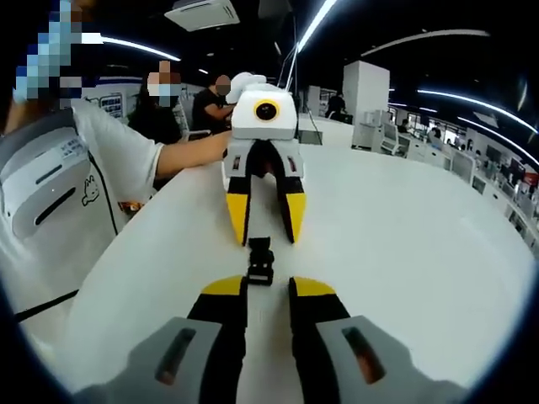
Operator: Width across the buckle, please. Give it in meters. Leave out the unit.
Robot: 0.022
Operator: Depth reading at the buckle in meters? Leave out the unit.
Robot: 0.153
